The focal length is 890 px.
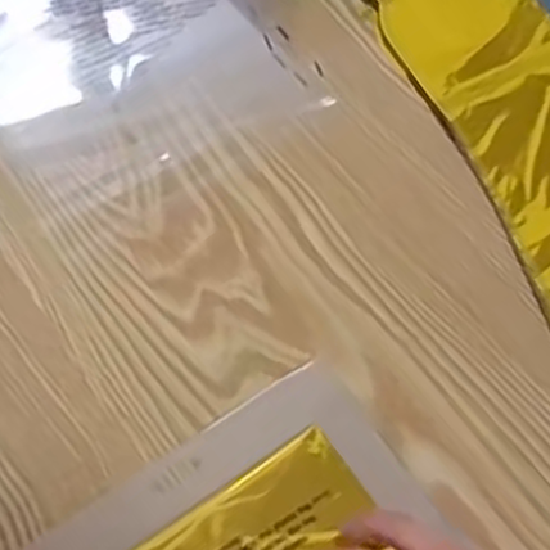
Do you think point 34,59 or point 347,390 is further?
point 34,59

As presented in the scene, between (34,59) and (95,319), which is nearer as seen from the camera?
(95,319)

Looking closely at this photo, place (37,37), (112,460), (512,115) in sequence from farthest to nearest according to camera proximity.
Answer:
1. (37,37)
2. (512,115)
3. (112,460)

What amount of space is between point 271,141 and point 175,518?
0.247 m

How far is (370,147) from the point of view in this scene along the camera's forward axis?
1.883 feet

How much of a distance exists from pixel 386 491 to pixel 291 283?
0.133 meters

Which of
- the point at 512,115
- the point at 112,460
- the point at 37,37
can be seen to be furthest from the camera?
the point at 37,37

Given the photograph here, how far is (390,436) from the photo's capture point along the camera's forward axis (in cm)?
47.8

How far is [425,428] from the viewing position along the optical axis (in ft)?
1.572

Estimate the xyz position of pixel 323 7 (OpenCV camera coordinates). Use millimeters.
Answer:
(35, -196, 640)

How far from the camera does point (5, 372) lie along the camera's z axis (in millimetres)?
508

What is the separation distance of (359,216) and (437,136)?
81 millimetres

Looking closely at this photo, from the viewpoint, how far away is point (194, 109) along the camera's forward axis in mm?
598

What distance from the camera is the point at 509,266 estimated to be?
20.59 inches

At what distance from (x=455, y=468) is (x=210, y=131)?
26.9cm

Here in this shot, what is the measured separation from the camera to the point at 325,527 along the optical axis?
0.449 m

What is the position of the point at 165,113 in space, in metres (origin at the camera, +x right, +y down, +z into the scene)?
(-0.073, -0.108, 0.596)

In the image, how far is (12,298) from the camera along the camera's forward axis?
0.529m

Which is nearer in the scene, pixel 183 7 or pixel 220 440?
pixel 220 440

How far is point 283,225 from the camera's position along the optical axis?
547 millimetres

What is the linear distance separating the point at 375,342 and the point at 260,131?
170 mm

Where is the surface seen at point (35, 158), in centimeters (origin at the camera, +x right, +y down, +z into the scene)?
(-15.2, -7.5, 57.9)

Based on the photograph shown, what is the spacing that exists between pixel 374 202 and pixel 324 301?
0.076 meters
